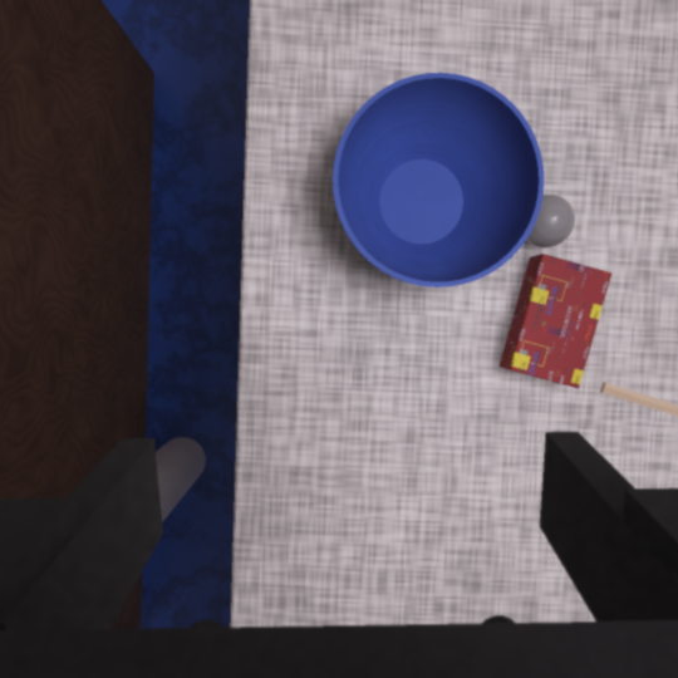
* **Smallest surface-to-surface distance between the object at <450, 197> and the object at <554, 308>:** 1.4 inches
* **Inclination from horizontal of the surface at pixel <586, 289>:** 0 deg
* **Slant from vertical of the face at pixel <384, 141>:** 32 deg
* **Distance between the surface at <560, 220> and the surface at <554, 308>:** 2.5 inches
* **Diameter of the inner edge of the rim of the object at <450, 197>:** 5.2 inches
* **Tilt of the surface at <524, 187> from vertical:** 15 deg
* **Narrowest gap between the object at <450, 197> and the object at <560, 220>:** 0.7 inches
